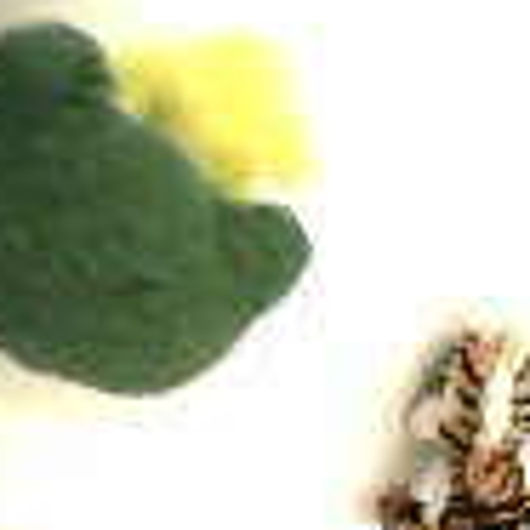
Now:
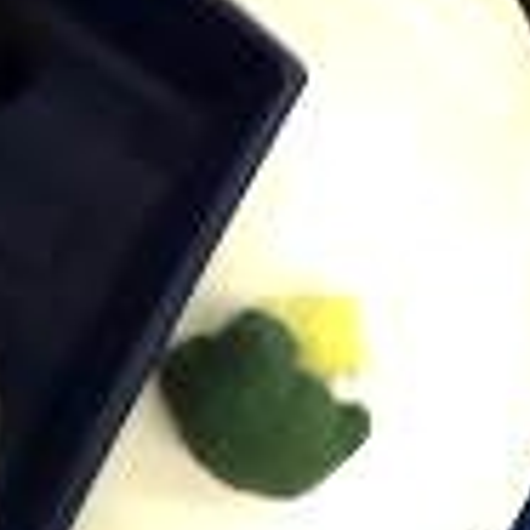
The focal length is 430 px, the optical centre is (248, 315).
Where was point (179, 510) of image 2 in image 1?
[10, 417]
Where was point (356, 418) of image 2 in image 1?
[269, 208]
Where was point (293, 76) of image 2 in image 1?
out of view
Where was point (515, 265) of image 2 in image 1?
out of view
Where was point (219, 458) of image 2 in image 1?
out of view
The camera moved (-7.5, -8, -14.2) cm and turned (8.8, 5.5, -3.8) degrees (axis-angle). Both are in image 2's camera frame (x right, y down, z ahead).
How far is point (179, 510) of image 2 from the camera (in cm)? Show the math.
In image 1: (10, 417)
Lens distortion: too large to triangulate
Depth by eye ≈ 29.6 cm
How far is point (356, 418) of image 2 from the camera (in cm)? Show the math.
In image 1: (269, 208)
Lens distortion: small
Without the rotation = (269, 208) rotated by (-8.8, -5.5, 3.8) degrees = (232, 276)
Disparity in y = 276 - 418 = -142 px
Pixels from centre = 276 - 315 = -39 px
Depth = (focal length × move down - pixels from centre × move ahead) / disparity = (430 × (-8) - (-39) × (-14.2)) / (-142) = (-3440 - 553.8) / (-142) = -3993.8 / (-142) = 28.1 cm
